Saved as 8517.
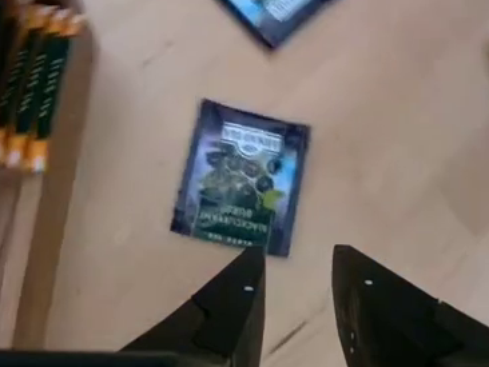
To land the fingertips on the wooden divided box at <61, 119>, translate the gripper 8.5 centimetres to the left, 2.3 centimetres up and 7.7 centimetres forward.
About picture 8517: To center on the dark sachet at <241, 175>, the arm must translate left.
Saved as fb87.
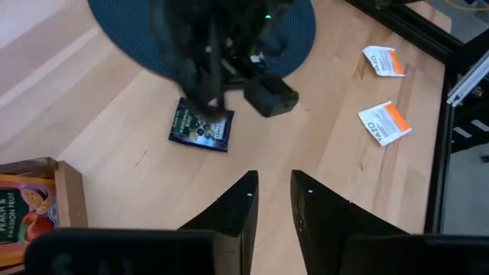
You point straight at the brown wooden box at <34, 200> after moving 19.2 centimetres to the left and 6.5 centimetres down.
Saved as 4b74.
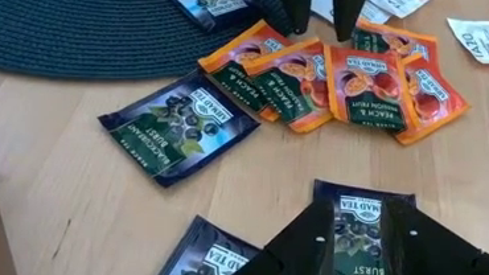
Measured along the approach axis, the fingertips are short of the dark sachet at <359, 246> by 10.8 centimetres.
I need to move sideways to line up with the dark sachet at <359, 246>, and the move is 1.8 centimetres to the right.
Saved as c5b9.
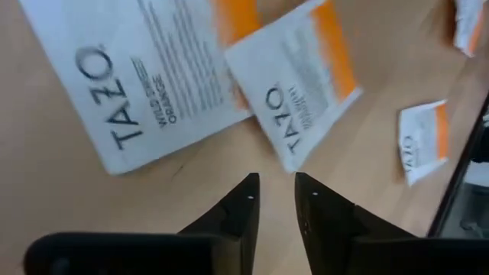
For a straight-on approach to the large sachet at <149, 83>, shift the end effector 4.7 centimetres to the left and 4.3 centimetres up.
